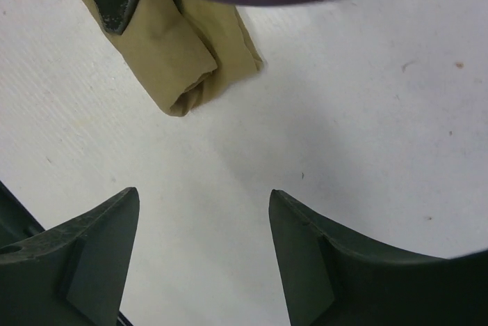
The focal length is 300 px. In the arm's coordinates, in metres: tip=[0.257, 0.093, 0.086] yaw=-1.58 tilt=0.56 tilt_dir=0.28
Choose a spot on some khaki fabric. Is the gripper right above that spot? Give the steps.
Khaki fabric: at (188, 51)
Where the gripper would land: (223, 148)
Gap right in the picture ~ -0.018 m
Gap up in the picture ~ 0.068 m
Picture right, in the arm's axes = (cos(yaw), sin(yaw)) = (cos(-1.58), sin(-1.58)) = (-0.009, -1.000)
Picture up, in the arm's axes = (-sin(yaw), cos(yaw)) = (1.000, -0.009)
Move = gap right * picture right + gap up * picture up = -0.018 * (-0.009, -1.000) + 0.068 * (1.000, -0.009) = (0.068, 0.017) m
Goal = tip + move = (0.257, 0.093) + (0.068, 0.017) = (0.325, 0.110) m
Distance to move = sqrt(0.068**2 + 0.017**2) = 0.070 m
Lined up (within 0.02 m)? 0.070 >= 0.02, so no
